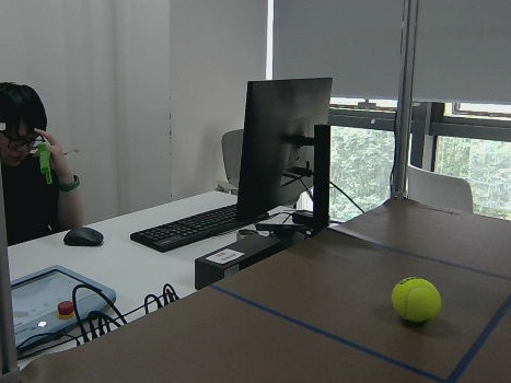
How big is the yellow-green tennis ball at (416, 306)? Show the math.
Real span: about 6.5 cm
Edge pixels: (416, 277), (416, 322)
Span in the image = 322 - 277 = 45 px
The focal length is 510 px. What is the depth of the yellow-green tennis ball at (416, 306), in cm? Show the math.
Distance = focal length * real span / span in the image = 510 * 6.5 / 45 = 73.7 cm
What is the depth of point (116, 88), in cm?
265.3
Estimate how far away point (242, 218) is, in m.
1.13
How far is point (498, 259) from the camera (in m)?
1.01
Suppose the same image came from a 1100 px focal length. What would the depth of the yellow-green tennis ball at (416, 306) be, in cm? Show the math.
Distance = focal length * real span / span in the image = 1100 * 6.5 / 45 = 158.9 cm
